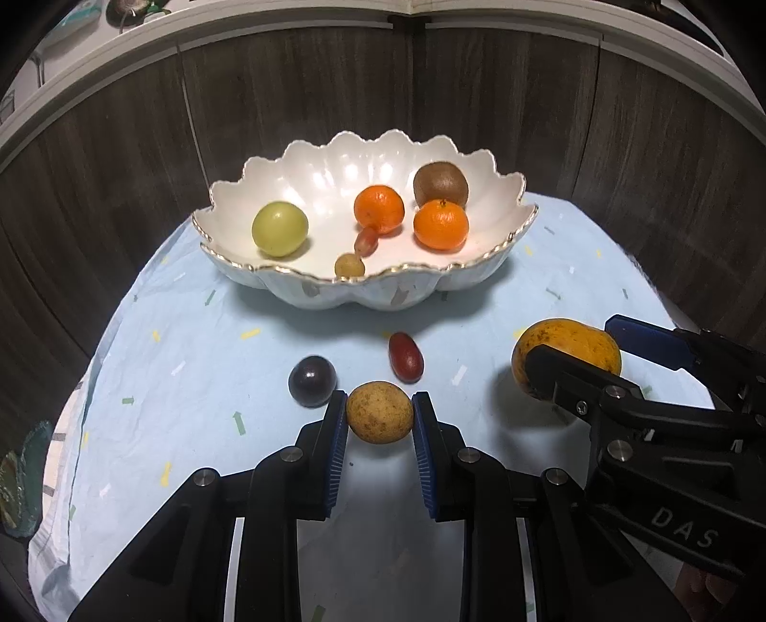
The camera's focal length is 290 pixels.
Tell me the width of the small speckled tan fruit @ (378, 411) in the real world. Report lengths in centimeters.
approximately 2.5 cm

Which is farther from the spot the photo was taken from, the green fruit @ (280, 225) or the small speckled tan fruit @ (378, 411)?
the green fruit

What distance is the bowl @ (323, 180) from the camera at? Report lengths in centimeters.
approximately 31.1 cm

